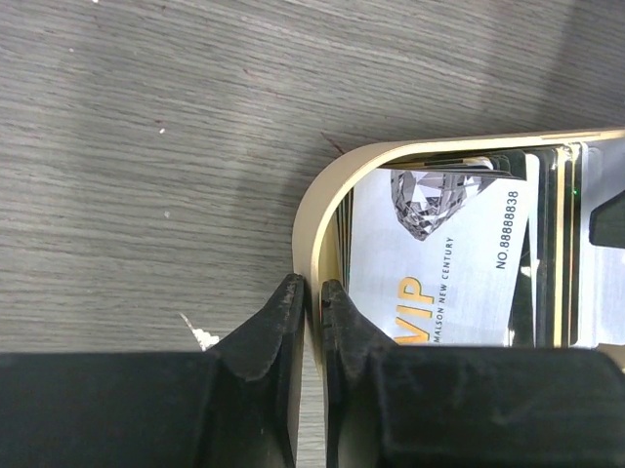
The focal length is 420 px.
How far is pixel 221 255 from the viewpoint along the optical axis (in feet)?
0.54

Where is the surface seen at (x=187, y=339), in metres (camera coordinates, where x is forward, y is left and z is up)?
(0.170, 0.050, -0.043)

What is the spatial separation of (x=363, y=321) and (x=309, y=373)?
99mm

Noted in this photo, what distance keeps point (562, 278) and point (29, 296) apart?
200mm

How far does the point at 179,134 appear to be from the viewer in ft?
0.50

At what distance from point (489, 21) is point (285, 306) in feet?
0.48

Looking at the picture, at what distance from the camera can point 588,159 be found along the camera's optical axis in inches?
6.18

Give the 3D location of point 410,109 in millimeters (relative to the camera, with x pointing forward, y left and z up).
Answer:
(172, -40, 51)

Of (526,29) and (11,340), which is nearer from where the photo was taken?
(11,340)

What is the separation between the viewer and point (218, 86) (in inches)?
5.98

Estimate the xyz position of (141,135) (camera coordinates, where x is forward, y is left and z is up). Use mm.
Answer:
(149, 60, 35)

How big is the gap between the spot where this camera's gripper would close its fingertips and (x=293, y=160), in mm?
50

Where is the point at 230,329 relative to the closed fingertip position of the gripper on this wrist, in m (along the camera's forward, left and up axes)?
(0.024, 0.033, -0.020)

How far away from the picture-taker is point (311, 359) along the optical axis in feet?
0.61

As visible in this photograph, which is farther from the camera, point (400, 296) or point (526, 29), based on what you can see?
point (526, 29)

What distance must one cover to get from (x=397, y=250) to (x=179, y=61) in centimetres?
10.1

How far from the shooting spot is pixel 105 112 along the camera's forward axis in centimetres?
14.5

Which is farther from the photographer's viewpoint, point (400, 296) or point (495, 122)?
point (495, 122)

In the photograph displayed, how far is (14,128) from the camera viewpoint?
0.14 meters

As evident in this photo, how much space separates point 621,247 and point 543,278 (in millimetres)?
29

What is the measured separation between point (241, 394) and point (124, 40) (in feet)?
0.46

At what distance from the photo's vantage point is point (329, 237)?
151 mm

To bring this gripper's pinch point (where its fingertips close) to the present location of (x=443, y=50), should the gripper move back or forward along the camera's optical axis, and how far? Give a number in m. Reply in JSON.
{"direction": "forward", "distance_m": 0.020}

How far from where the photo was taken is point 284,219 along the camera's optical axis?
169mm

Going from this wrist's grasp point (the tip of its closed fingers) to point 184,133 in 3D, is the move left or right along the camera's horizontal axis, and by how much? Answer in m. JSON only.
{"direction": "left", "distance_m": 0.046}
